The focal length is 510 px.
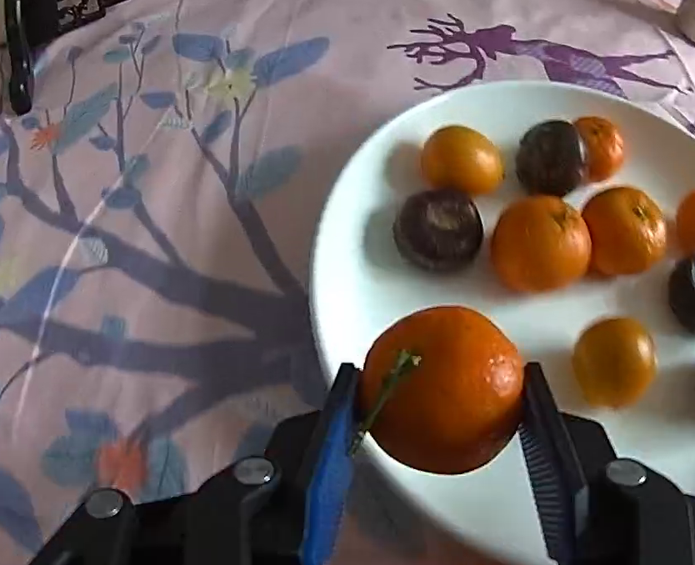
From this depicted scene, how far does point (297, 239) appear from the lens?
0.250 meters

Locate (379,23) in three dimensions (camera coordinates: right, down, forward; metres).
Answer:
(0.018, -0.190, 0.344)

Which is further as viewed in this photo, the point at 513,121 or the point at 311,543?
the point at 513,121

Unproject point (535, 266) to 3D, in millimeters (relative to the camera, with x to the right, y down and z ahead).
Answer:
(78, -6, 205)

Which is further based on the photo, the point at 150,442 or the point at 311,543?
the point at 150,442

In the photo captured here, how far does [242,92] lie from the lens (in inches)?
11.94

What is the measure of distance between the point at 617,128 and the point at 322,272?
184 millimetres

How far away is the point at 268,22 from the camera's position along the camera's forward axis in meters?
0.347

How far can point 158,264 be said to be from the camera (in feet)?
0.809

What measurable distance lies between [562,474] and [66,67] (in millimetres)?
419

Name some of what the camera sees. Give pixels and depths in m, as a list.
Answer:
- orange (444,387): 0.105 m
- white plate (347,250): 0.218 m
- pink tabletop (105,183): 0.275 m

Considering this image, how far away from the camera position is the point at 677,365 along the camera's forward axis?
0.205 metres

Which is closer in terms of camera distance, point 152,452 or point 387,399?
point 387,399

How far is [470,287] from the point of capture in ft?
0.750

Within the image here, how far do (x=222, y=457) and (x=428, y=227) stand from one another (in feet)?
0.432

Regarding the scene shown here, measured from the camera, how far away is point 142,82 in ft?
1.040

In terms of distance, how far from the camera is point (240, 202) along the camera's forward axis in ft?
0.863

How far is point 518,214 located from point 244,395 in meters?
0.140
